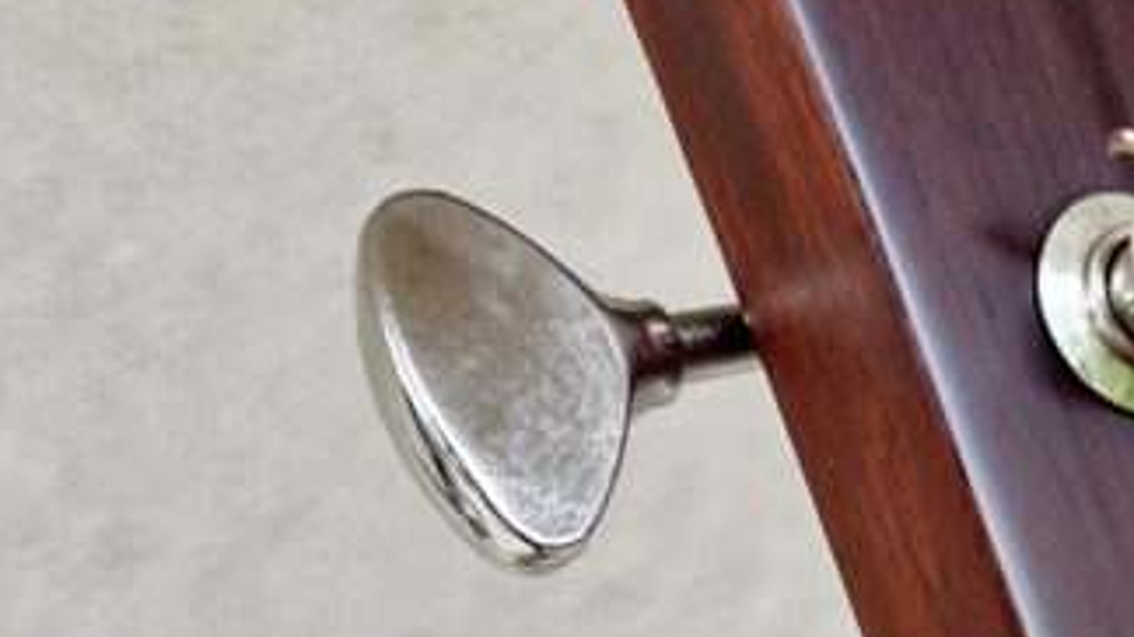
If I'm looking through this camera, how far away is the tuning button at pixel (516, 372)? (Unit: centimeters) Seen from the camera, the tuning button at pixel (516, 372) lies at a depth of 34.1 centimeters.
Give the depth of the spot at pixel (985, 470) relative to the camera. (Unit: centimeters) The estimated depth of the spot at pixel (985, 470) from the camera is 34.1 centimeters.
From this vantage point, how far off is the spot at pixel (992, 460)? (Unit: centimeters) The z-distance from the camera to the spot at pixel (992, 460) is 34.2 centimeters.
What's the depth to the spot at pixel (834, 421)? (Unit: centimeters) The camera sees the spot at pixel (834, 421) at a depth of 35.1 centimeters.
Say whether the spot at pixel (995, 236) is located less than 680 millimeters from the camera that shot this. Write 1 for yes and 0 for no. 1
